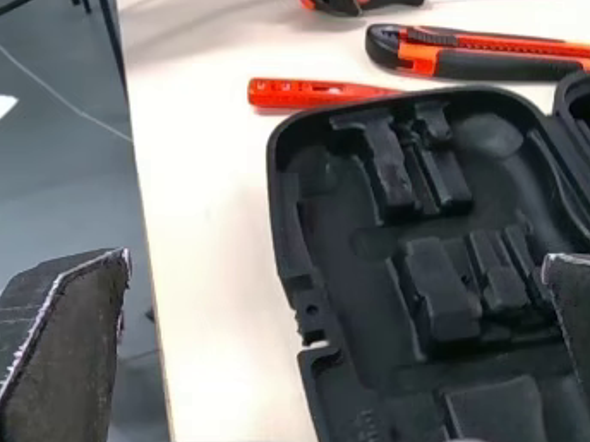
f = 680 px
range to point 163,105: 397 millimetres
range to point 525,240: 293 millimetres
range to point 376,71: 412 millimetres
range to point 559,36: 426 millimetres
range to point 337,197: 332 millimetres
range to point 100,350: 88 millimetres
